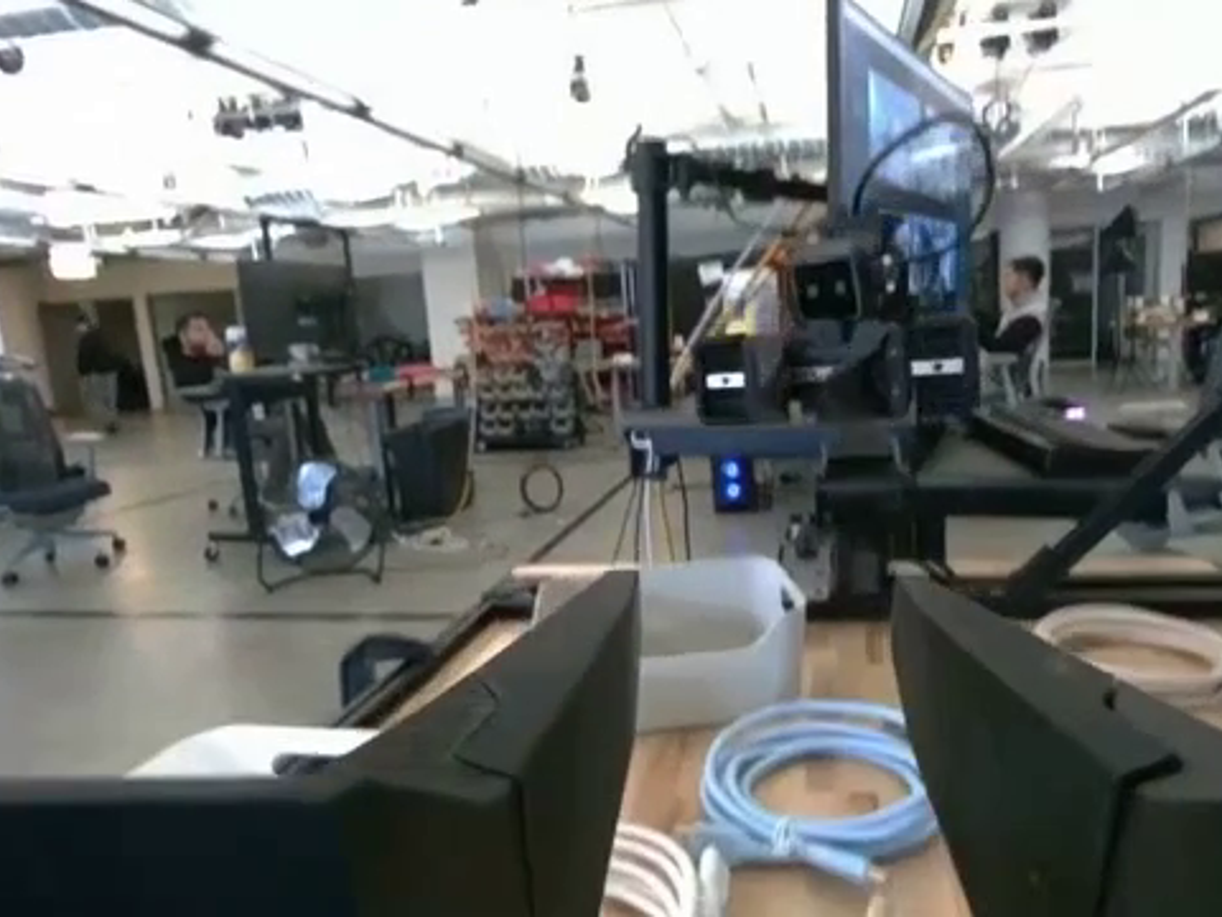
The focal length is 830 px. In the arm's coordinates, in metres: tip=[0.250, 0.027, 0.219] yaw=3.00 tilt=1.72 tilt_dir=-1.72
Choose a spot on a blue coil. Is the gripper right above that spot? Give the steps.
Blue coil: pixel (813, 775)
Spot straight below the gripper: below the image
Offset right in the image ≈ 0.045 m
Offset up in the image ≈ 0.358 m
Image right, in the arm's axes = (cos(yaw), sin(yaw)) = (cos(3.00), sin(3.00)) = (-0.990, 0.141)
Image up, in the arm's axes = (-sin(yaw), cos(yaw)) = (-0.141, -0.990)
Move = offset right · image right + offset up · image up = 0.045 · (-0.990, 0.141) + 0.358 · (-0.141, -0.990) = (-0.095, -0.348) m
Goal = tip + move = (0.250, 0.027) + (-0.095, -0.348) = (0.155, -0.321) m
Distance to move = √((-0.095)² + (-0.348)²) = 0.361 m
Lined up (within 0.02 m)? 0.361 ≥ 0.02, so no
